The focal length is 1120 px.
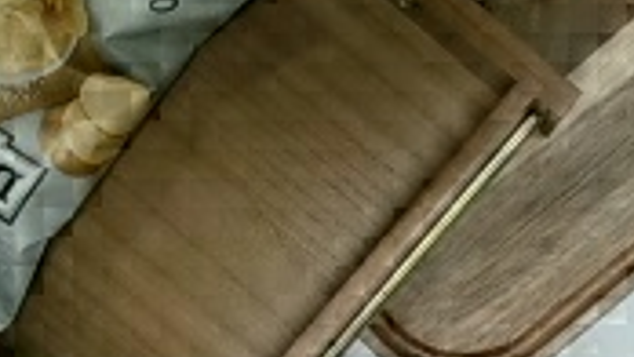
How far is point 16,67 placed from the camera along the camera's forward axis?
46.4cm

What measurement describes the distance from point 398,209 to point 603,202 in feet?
0.30

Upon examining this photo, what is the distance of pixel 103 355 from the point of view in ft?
1.63

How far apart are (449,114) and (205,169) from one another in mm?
107

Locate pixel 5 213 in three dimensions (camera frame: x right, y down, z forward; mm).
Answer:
(-124, 14, 473)

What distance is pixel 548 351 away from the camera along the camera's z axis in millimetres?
478

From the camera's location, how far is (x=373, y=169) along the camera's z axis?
48.1 cm

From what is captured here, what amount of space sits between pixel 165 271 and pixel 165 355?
3.6cm

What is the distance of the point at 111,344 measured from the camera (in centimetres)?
49.5

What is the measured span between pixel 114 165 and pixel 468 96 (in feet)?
0.51

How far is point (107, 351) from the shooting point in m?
0.50

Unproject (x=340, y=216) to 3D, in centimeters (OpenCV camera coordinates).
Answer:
(1.0, 1.6, 48.2)

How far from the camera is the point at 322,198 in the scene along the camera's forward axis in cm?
48.3

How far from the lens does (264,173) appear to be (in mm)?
487

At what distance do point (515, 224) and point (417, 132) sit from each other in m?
0.06

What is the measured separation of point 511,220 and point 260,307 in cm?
11.5

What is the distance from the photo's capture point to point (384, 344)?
491mm

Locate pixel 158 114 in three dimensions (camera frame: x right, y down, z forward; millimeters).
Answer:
(-67, -27, 494)
